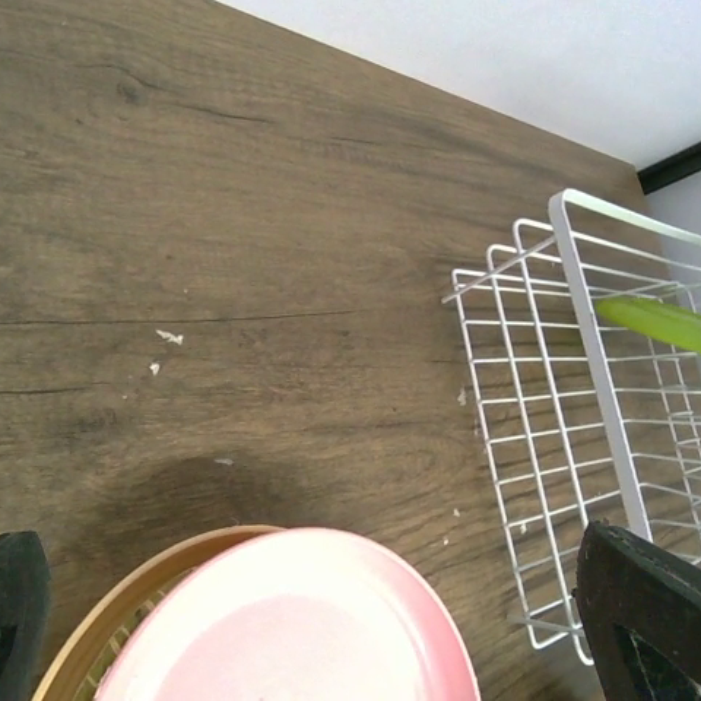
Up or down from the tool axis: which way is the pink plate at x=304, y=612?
down

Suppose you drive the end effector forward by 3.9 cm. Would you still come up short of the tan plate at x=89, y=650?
yes

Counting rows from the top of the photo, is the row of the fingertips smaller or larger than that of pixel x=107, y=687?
smaller

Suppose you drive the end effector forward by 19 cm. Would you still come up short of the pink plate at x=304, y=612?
no

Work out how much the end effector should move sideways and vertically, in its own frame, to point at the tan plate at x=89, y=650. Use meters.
left 0.083; down 0.119

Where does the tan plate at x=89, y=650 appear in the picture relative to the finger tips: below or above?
below

